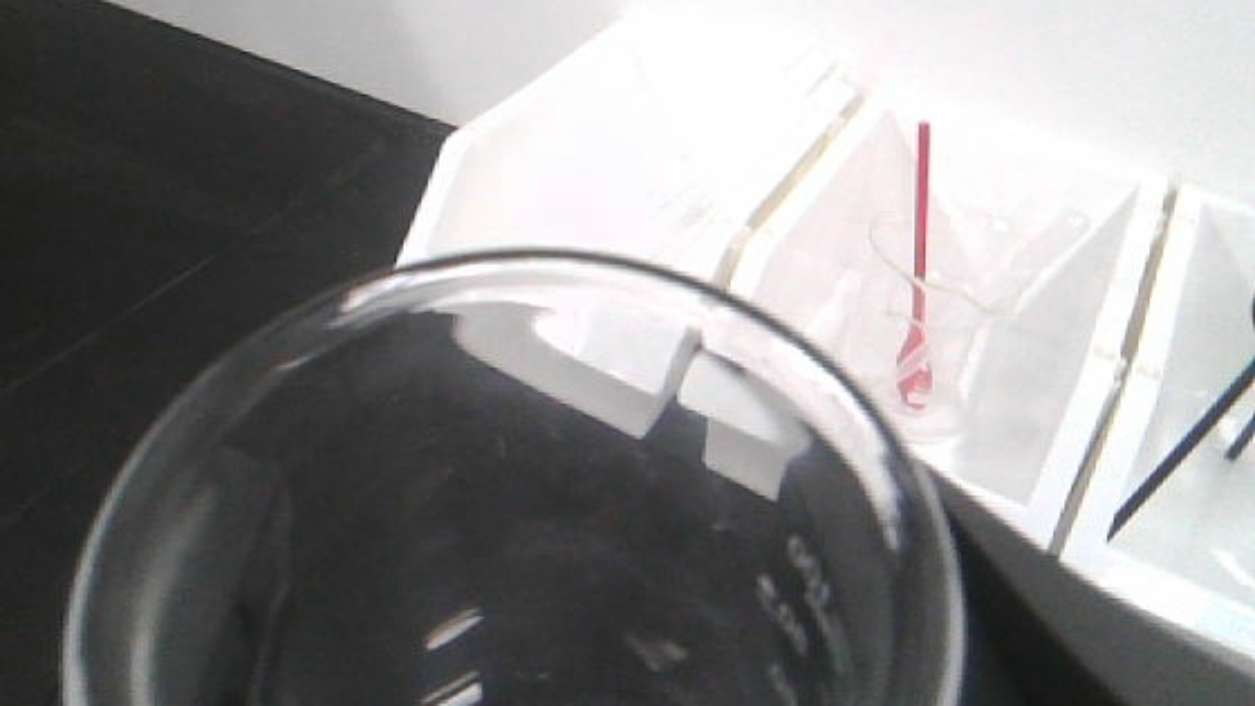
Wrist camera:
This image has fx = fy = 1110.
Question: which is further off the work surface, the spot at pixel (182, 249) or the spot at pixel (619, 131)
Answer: the spot at pixel (619, 131)

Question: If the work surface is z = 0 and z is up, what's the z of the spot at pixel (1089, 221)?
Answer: 3.8 in

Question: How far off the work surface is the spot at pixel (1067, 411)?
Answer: 4.3 in

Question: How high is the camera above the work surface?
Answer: 15.8 in

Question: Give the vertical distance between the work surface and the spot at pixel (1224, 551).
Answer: 1.0 in

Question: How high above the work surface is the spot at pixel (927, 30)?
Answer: 6.4 in

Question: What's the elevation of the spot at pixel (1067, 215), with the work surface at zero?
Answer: 3.8 in

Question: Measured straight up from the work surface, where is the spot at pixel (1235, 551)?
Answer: 1.0 in

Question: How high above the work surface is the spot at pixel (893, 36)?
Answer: 6.1 in

